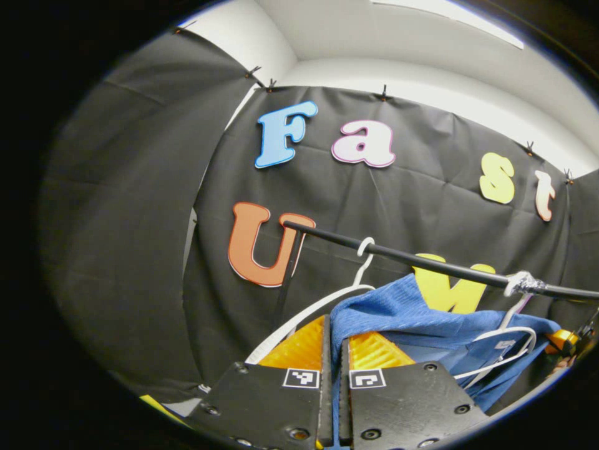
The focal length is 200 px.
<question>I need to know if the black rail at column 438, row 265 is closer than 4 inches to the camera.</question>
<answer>No</answer>
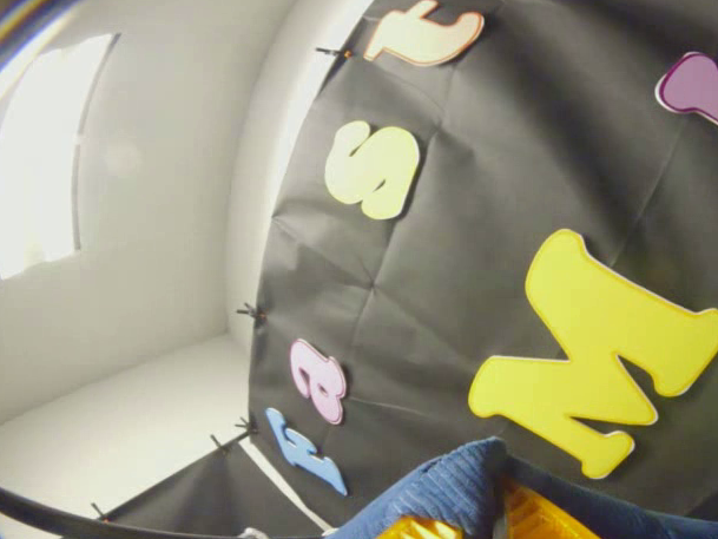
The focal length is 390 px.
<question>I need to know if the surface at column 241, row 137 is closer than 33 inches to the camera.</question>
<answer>No</answer>
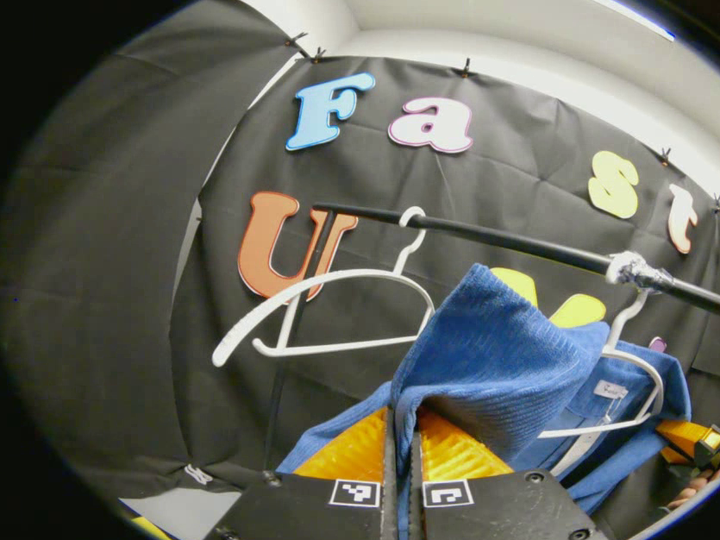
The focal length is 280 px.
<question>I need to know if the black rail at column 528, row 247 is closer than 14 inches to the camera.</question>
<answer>Yes</answer>
